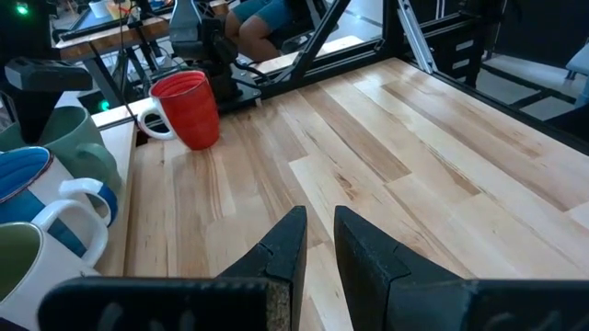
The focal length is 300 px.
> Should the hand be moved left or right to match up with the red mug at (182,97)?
left
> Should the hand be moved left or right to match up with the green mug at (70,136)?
left
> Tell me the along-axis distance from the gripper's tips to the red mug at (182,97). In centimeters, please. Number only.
33.3
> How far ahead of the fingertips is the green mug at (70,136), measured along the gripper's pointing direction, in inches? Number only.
7.5
